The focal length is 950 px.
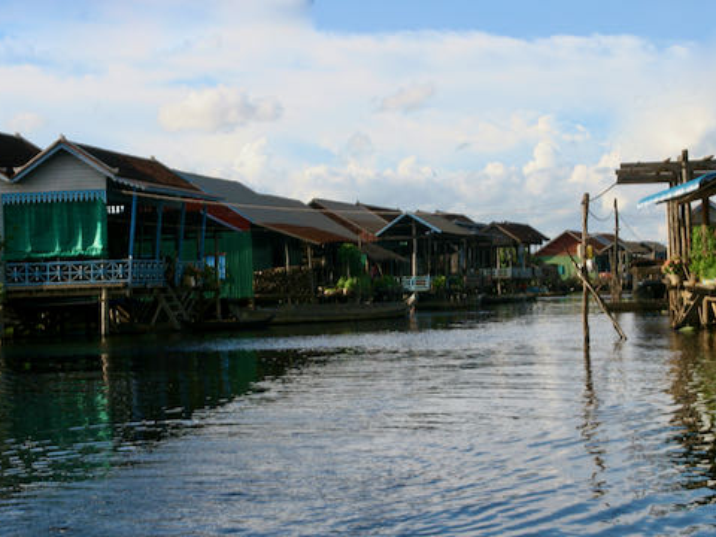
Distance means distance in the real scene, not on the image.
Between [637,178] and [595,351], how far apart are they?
7230 mm

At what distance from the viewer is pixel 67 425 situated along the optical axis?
1411 centimetres

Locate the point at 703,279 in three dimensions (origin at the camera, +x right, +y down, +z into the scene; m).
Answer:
(8.87, 0.29, 24.18)

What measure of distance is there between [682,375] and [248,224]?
28.8 m

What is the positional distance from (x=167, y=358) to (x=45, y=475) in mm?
14485

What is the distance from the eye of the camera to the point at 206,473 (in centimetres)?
1051

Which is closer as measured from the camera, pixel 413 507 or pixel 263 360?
pixel 413 507

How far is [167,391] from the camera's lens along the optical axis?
18024 mm

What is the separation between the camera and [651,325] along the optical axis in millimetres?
33608

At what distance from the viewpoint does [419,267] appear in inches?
2379

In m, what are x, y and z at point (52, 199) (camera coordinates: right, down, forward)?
(-10.48, -2.38, 32.95)

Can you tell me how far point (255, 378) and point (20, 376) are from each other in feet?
17.3

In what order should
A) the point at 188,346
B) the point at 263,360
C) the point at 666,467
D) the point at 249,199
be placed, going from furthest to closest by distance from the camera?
the point at 249,199, the point at 188,346, the point at 263,360, the point at 666,467

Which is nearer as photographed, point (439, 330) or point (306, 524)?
point (306, 524)

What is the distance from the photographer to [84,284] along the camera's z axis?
3232 centimetres

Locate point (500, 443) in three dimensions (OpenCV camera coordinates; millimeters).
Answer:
(1767, 2174, 11746)

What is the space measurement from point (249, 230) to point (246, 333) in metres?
9.29

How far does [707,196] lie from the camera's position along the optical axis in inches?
1050

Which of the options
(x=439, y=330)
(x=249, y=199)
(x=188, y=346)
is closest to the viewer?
(x=188, y=346)

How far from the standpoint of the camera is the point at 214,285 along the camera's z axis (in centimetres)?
3719

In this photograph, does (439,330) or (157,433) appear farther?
(439,330)

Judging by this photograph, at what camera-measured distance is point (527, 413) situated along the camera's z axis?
14.0 meters

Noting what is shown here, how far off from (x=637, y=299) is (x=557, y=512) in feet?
143
